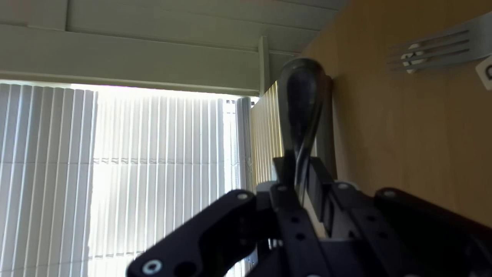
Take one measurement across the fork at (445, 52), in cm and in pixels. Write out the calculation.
True size ≈ 2.6 cm
Edges: (438, 32), (449, 64)
Size in the image = √((449 − 438)² + (64 − 32)²) = 34 px
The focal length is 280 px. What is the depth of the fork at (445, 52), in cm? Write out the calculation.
Depth = focal length × true size ÷ size in the image = 280 × 2.6 ÷ 34 = 21.4 cm
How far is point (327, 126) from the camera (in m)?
0.334
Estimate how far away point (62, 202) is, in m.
0.610
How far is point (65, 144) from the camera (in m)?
0.633
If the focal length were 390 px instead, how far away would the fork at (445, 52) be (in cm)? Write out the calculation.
Depth = focal length × true size ÷ size in the image = 390 × 2.6 ÷ 34 = 29.8 cm
